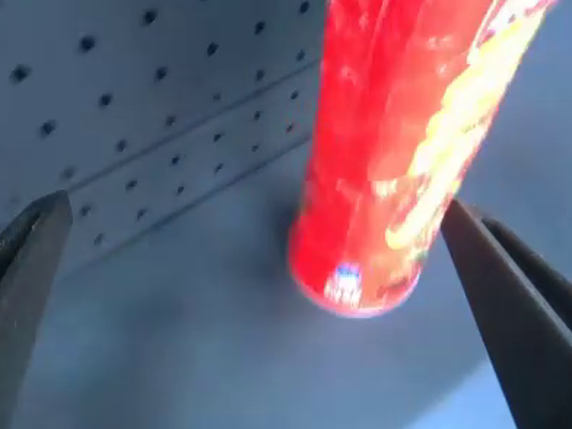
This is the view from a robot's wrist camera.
How far into the scene is the surface at (132, 310), counting from the camera? A rough figure will do. Tell me briefly.

Its depth is about 22cm.

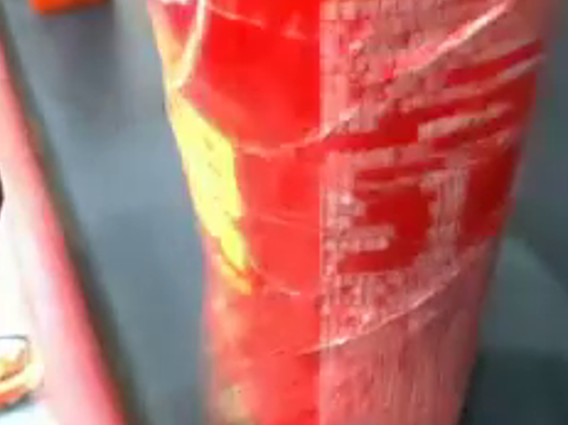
How far into the scene is the surface at (57, 207), counting from the camera? A rough figure will do. Tell me briefly.

Its depth is about 30cm.

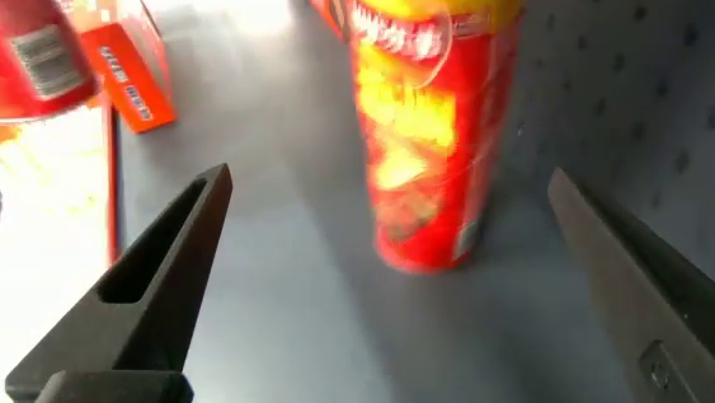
How far into the scene is the small can at pixel (436, 129), counting from the camera? A rough figure will do. Tell me briefly.

Its depth is about 18cm.

